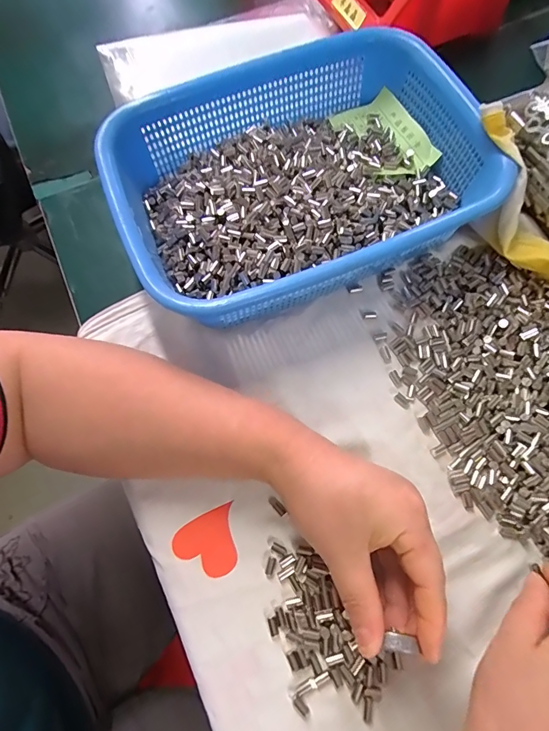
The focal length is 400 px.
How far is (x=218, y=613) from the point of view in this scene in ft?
0.859

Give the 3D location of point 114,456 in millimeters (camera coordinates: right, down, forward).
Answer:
(-100, 57, 250)

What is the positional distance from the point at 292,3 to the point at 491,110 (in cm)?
32.4

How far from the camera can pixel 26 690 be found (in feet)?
0.762

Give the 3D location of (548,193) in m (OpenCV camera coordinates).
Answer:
(0.200, -0.125, 0.291)

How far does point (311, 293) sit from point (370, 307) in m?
0.057

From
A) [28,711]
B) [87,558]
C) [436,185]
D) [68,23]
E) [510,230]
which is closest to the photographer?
[28,711]

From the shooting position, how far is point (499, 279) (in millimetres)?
322

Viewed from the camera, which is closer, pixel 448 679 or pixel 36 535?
pixel 448 679

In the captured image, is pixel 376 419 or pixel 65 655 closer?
pixel 376 419

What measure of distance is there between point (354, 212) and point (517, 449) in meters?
0.213

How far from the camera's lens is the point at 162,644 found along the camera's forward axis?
42.3 cm

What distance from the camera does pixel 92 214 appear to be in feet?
1.203

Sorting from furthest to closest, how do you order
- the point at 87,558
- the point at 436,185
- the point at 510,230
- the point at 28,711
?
the point at 87,558, the point at 436,185, the point at 510,230, the point at 28,711

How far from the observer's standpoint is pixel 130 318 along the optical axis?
329 mm

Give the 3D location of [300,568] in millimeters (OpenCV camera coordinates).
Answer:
(17, 135, 266)

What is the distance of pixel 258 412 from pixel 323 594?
0.422 ft

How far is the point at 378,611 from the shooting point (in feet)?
0.691

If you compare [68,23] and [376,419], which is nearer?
[376,419]

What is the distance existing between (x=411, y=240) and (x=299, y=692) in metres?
0.299

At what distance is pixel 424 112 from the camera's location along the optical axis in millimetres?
349

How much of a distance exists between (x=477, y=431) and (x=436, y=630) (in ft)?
0.457

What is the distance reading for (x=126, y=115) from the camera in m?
0.318
